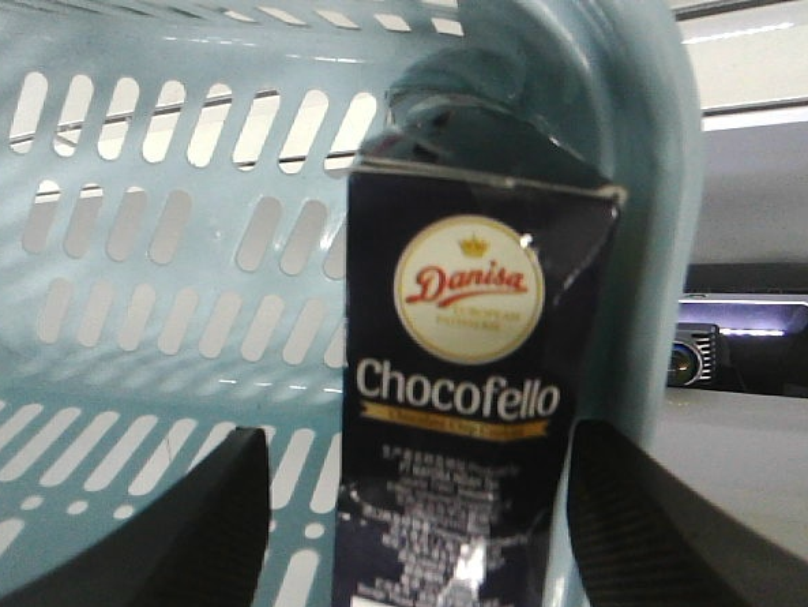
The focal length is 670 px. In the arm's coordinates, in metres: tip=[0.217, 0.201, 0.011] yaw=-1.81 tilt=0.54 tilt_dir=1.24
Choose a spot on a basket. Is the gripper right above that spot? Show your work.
Basket: pixel (169, 142)
Spot straight below the gripper: (420, 474)
Offset right in the image ≈ -0.165 m
Offset up in the image ≈ 0.042 m
Image right, in the arm's axes = (cos(yaw), sin(yaw)) = (cos(-1.81), sin(-1.81)) = (-0.237, -0.972)
Image up, in the arm's axes = (-sin(yaw), cos(yaw)) = (0.972, -0.237)
Move = offset right × image right + offset up × image up = -0.165 × (-0.237, -0.972) + 0.042 × (0.972, -0.237) = (0.080, 0.150) m
Goal = tip + move = (0.217, 0.201) + (0.080, 0.150) = (0.297, 0.351) m
Length of the move = √(0.080² + 0.150²) = 0.170 m
Lined up (within 0.02 m)? 0.170 ≥ 0.02, so no
